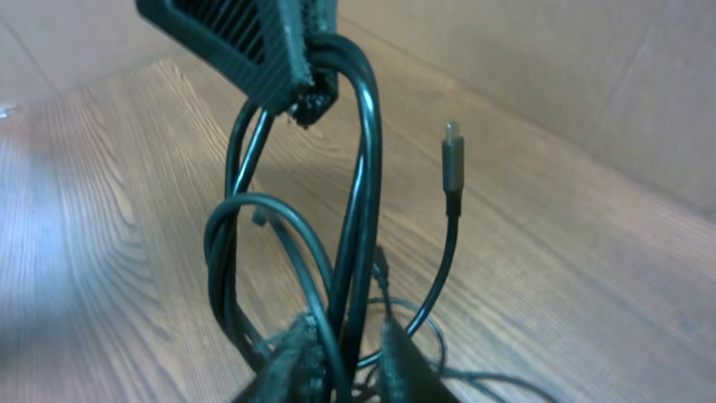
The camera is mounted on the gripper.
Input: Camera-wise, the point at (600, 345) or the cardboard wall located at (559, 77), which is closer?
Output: the point at (600, 345)
